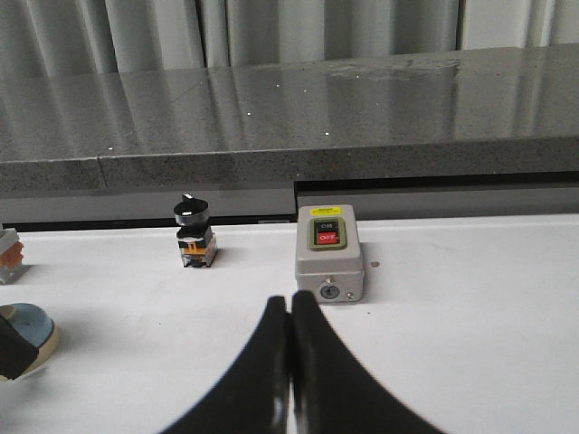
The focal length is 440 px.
Say the depth of the bell seen at [30, 331].

0.353 metres

Estimate how far from the lens the surface at [431, 218] is.

0.523 metres

The surface at [231, 49] vs the surface at [275, 126], which is nearer the lens?

the surface at [275, 126]

Where along the depth axis is the surface at [129, 278], counting from the camera?

0.460 metres

